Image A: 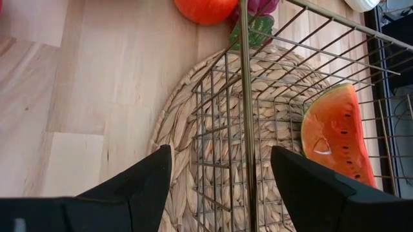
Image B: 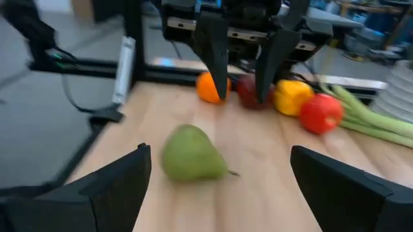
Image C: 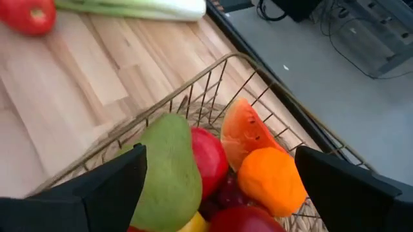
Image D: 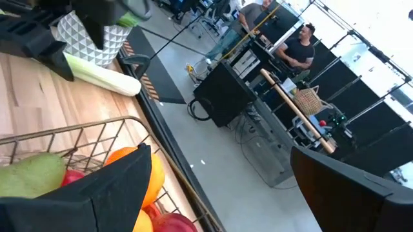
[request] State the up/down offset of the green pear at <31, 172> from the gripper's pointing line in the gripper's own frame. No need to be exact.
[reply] That's 4 cm down, gripper frame.
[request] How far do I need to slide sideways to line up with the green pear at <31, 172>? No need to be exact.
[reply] About 14 cm to the left, I think.
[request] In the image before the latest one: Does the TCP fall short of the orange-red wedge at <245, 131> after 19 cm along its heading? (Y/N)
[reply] N.
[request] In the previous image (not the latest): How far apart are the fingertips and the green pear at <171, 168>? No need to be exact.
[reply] roughly 6 cm
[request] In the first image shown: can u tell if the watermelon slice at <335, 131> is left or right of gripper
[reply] For the watermelon slice at <335, 131>, it's right.
